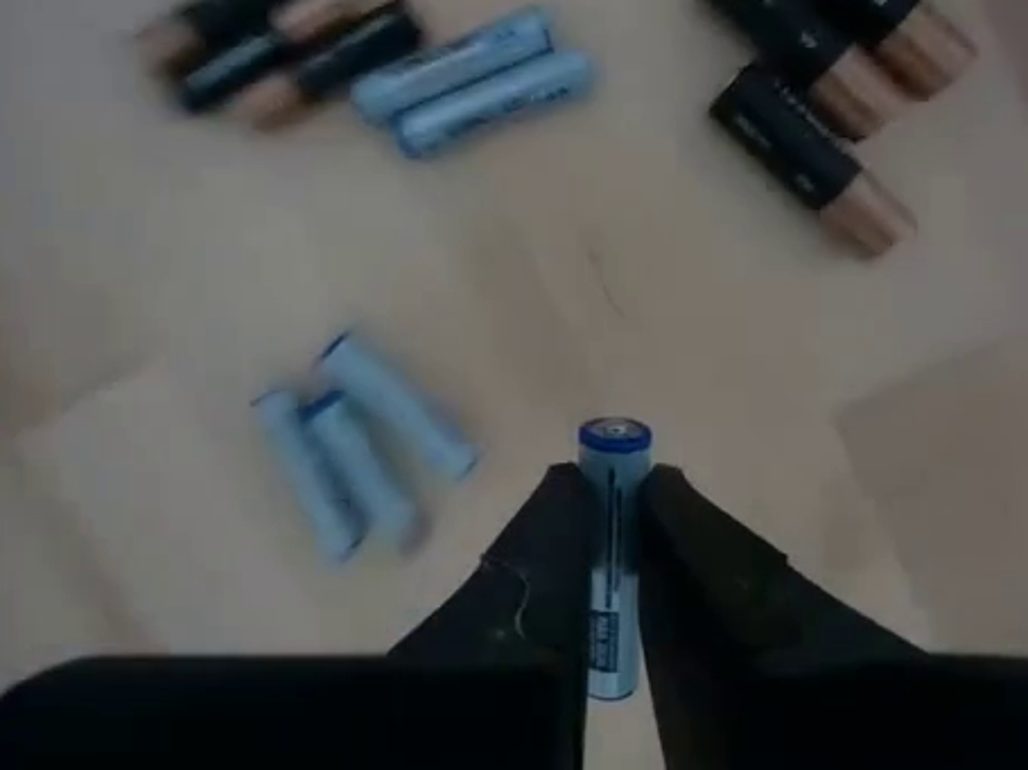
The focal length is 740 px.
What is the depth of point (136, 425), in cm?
17.8
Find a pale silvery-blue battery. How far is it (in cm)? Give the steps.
Pixel: (547, 80)
Edges: (399, 138), (591, 64)
Span in pixels = √((591 - 399)² + (138 - 64)²) = 206 px
Actual span ≈ 4.2 cm
Depth = focal length · actual span / span in pixels = 740 · 4.2 / 206 = 15.1 cm
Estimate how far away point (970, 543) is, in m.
0.174
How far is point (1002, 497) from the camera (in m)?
0.171
